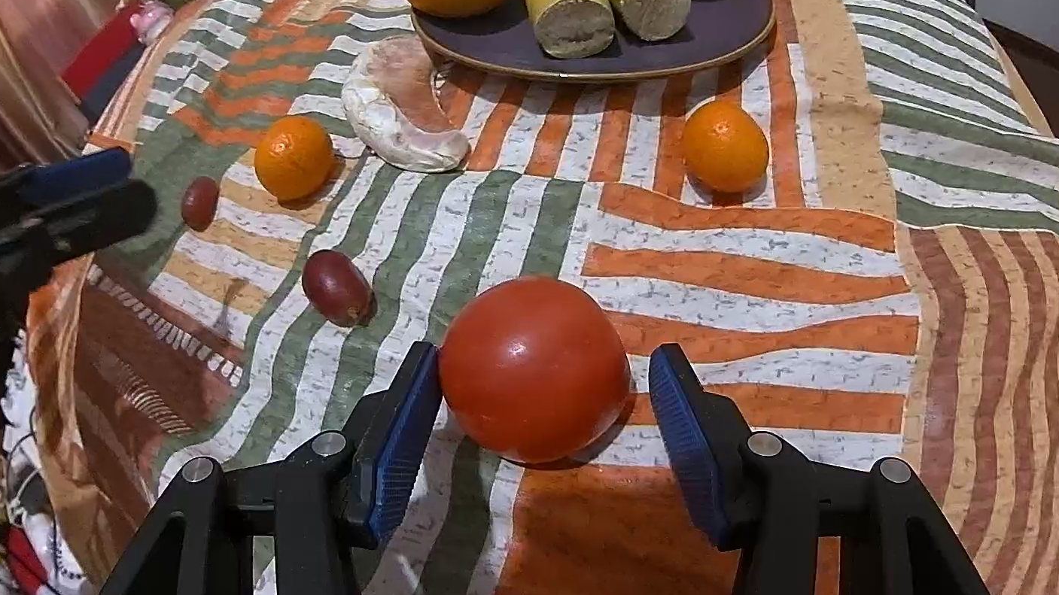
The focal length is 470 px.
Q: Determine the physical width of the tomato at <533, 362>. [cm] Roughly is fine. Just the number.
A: 4
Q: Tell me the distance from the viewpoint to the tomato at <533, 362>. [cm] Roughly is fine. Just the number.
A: 10
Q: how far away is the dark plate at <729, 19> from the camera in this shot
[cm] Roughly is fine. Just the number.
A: 19
